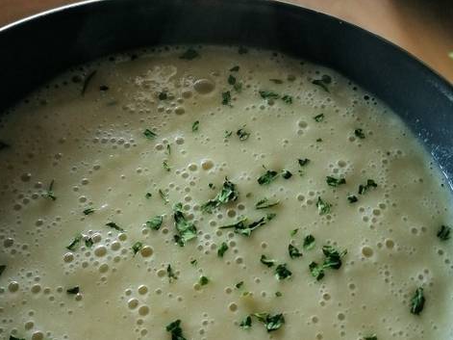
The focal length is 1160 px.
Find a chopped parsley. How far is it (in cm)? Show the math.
Pixel: (248, 226)
Endpoints: (219, 227), (275, 216)
Size in the image = √((275 − 219)² + (227 − 216)²) = 57 px
True size ≈ 1.7 cm
Depth = focal length × true size ÷ size in the image = 1160 × 1.7 ÷ 57 = 34.6 cm
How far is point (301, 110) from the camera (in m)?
0.379
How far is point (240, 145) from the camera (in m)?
0.368
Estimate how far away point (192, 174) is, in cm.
36.0
